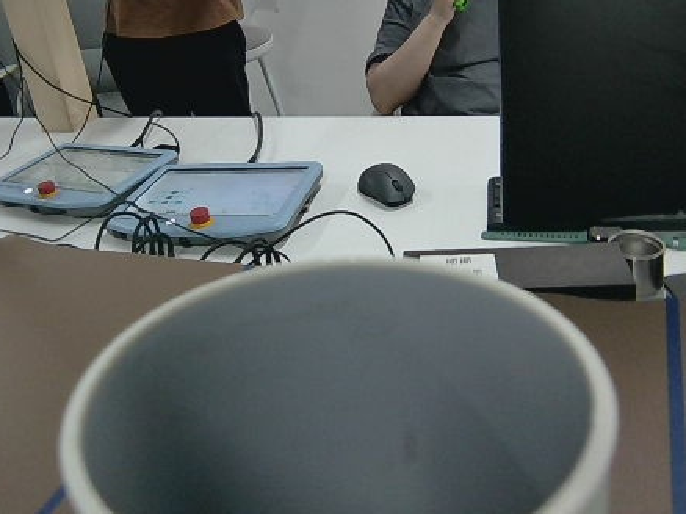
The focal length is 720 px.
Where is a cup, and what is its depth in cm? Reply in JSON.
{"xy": [404, 398], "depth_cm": 15.4}
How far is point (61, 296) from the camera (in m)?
0.776
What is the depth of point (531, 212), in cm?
69.1
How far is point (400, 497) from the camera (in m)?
0.159
